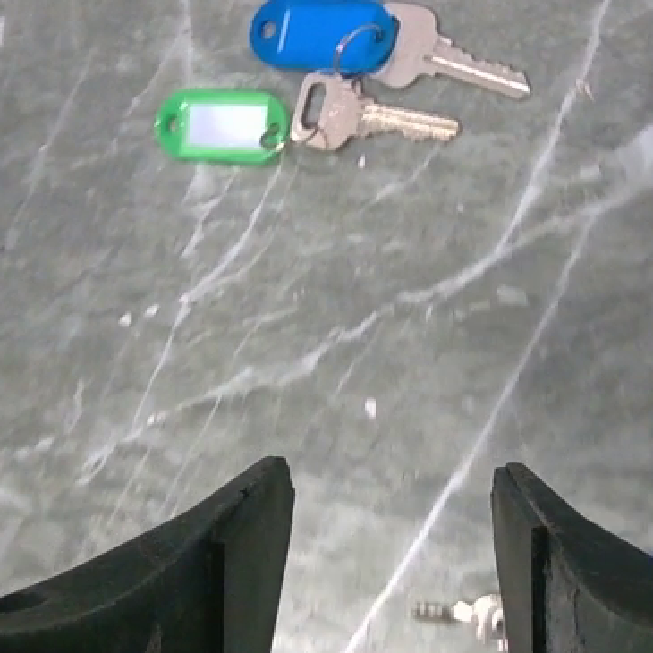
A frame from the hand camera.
(1) In the camera image, which side of the green plastic tag at pixel (231, 126), left or right, is the one nearer the gripper? Format: JSON
Solution: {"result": "right"}
(2) Measuring the gap starting at the gripper and ending at the green plastic tag at pixel (231, 126), which direction would the ruler point, from the camera's view, right or left? Format: JSON
Solution: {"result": "left"}
